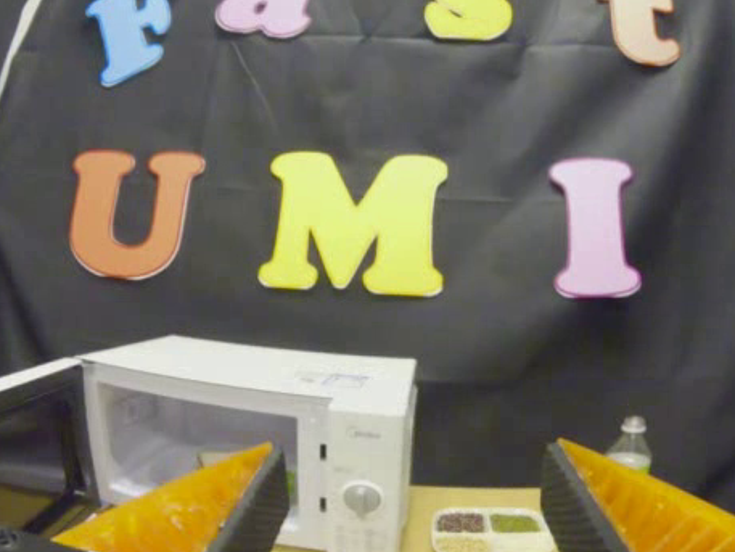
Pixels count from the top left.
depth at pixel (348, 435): 54.4 centimeters.
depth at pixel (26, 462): 49.9 centimeters.
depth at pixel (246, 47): 101.1 centimeters.
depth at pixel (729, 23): 83.4 centimeters.
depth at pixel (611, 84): 90.3 centimeters.
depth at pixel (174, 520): 10.3 centimeters.
